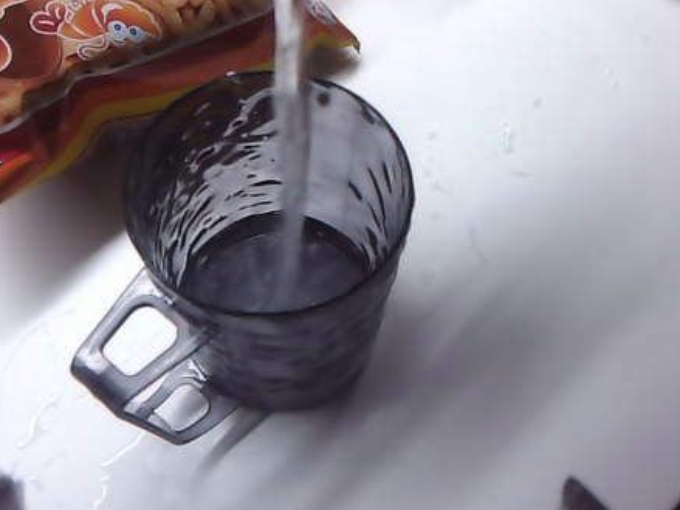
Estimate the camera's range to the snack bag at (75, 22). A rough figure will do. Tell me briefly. In camera coordinates, the snack bag at (75, 22) has a depth of 10 in.
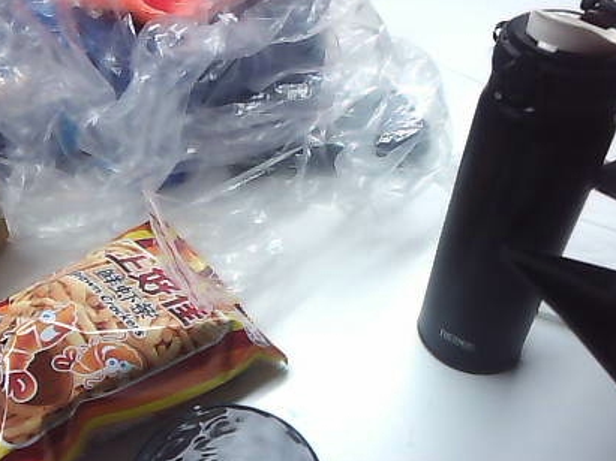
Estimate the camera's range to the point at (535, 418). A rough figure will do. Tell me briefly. In camera coordinates, the point at (535, 418) has a depth of 16 in.
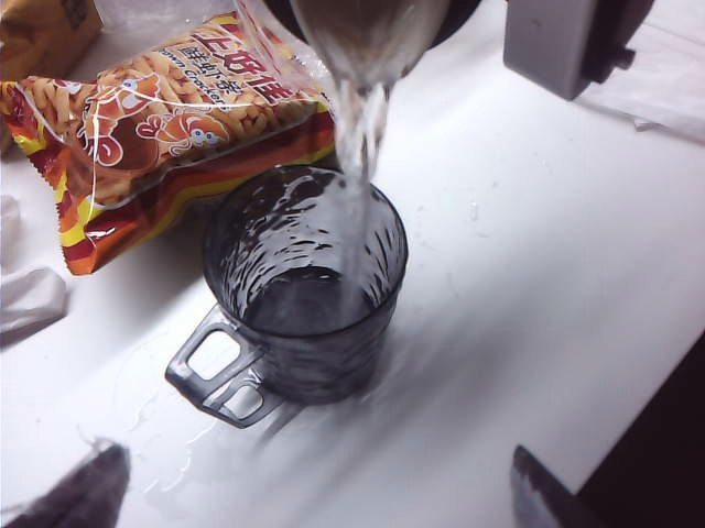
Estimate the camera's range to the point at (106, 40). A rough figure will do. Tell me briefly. In camera coordinates, the point at (106, 40) has a depth of 15 in.
